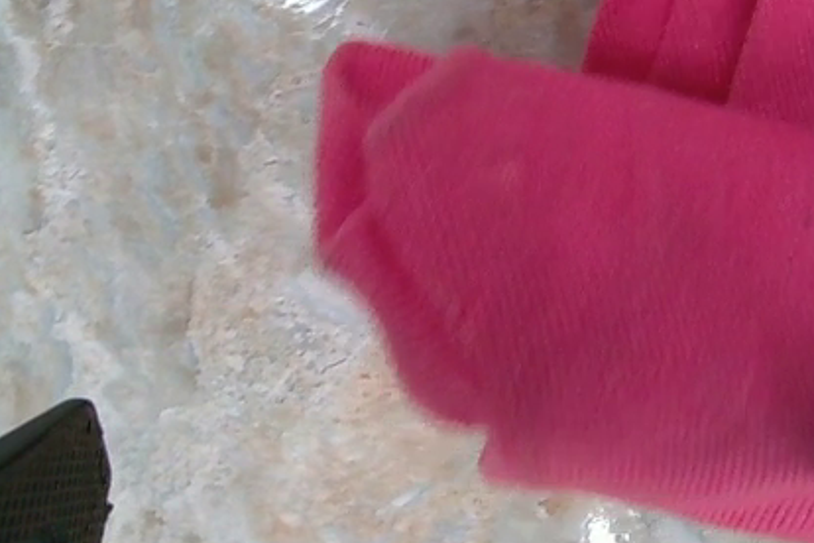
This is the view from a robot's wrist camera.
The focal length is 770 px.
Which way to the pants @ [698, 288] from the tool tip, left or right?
right
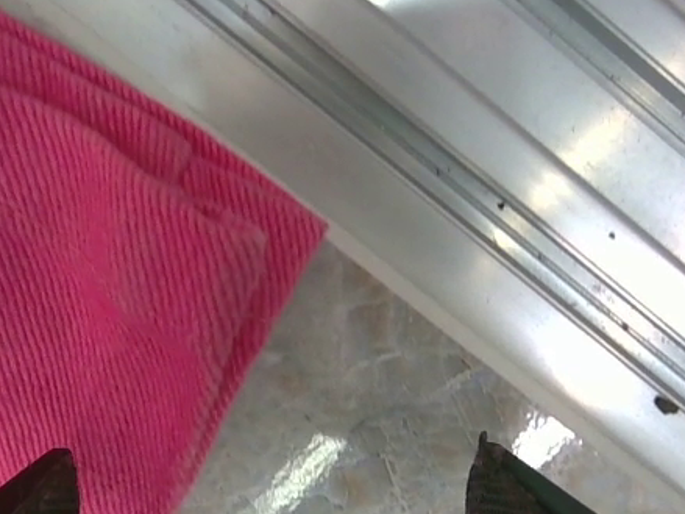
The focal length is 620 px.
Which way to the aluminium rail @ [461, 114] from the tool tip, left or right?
right
